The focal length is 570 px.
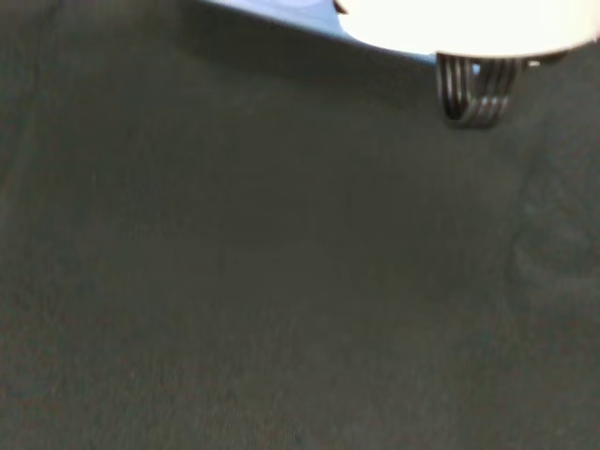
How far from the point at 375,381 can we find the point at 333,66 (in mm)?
145

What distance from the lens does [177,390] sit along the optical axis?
254 mm

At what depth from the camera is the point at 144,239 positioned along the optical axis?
0.26 metres

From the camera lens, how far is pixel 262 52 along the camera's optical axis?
269 mm

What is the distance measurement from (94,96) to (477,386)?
21.8 cm

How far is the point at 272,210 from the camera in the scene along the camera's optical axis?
0.861ft

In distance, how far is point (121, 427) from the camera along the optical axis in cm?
25.2

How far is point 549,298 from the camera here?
0.26 meters

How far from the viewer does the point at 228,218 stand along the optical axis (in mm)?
262

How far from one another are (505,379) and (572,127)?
0.12 metres

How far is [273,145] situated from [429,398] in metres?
0.13

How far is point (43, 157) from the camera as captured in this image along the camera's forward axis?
0.27 metres

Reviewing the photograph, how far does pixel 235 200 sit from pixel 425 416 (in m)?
0.13

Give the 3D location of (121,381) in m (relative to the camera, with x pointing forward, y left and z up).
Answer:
(0.254, 0.080, -0.069)

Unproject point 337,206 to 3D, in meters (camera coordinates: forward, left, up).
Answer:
(0.262, -0.016, 0.009)

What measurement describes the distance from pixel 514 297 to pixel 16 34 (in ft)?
0.85

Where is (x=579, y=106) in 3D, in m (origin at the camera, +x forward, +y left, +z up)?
(0.265, -0.127, 0.055)

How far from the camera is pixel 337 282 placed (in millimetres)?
259
